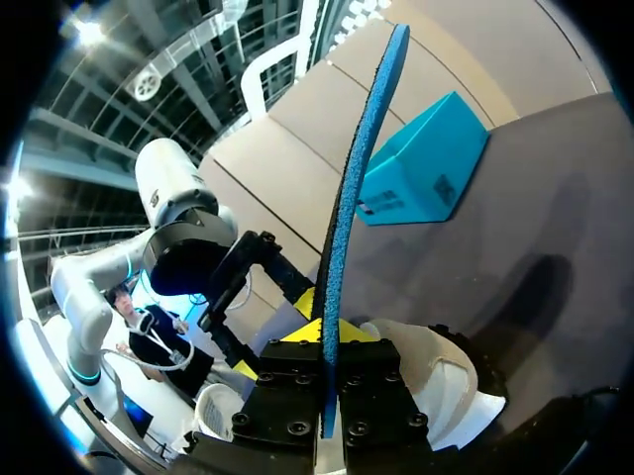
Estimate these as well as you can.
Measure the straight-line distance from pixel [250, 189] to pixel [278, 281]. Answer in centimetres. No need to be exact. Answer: Somewhere around 149 centimetres.
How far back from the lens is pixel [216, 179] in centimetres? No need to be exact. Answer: Somewhere near 144 centimetres.
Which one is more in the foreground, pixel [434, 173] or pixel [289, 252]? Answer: Pretty sure it's pixel [434, 173].
